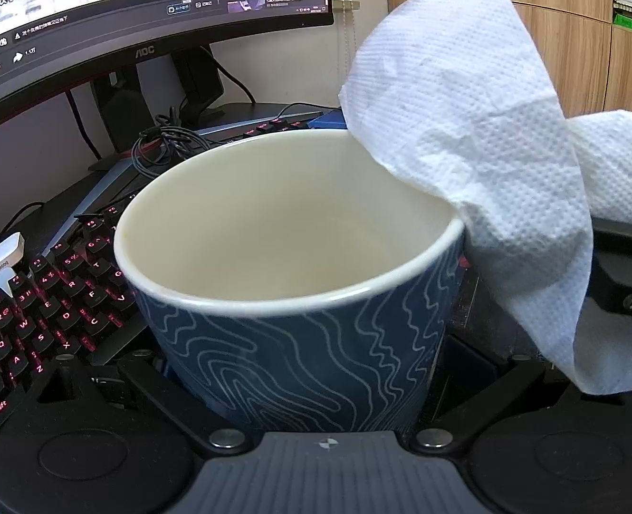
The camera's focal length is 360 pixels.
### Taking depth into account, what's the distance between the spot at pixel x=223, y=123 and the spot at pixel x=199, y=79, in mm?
That's roughly 87 mm.

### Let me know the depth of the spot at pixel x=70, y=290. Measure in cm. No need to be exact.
Its depth is about 15 cm.

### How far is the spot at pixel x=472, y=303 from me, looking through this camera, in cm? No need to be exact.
Close to 18 cm.

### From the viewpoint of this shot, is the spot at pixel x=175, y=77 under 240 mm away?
No.

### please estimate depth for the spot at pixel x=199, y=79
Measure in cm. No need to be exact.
Maybe 47 cm.

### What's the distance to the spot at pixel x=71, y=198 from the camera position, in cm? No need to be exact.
It's about 34 cm away.

